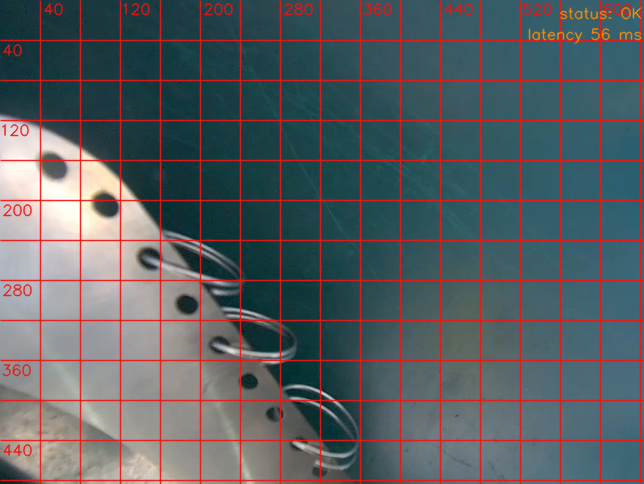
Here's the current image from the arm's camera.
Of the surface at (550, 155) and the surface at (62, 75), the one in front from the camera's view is the surface at (62, 75).
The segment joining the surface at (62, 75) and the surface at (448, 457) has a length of 16.6 centimetres.
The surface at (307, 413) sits 12.0 centimetres from the camera.
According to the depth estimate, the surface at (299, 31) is 10.0 centimetres from the camera.
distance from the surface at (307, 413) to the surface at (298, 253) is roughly 4.9 centimetres
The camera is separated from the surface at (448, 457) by 14.7 centimetres.
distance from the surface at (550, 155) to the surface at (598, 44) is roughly 4.1 centimetres
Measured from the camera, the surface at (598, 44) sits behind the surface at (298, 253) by 2.4 centimetres.
